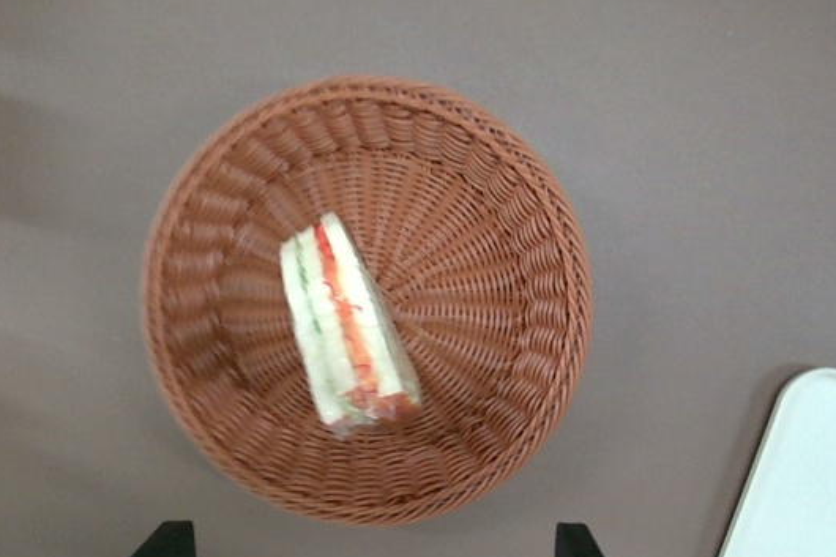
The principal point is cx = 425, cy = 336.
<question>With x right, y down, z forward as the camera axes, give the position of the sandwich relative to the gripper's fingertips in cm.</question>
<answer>(-3.5, -5.7, 18.8)</answer>
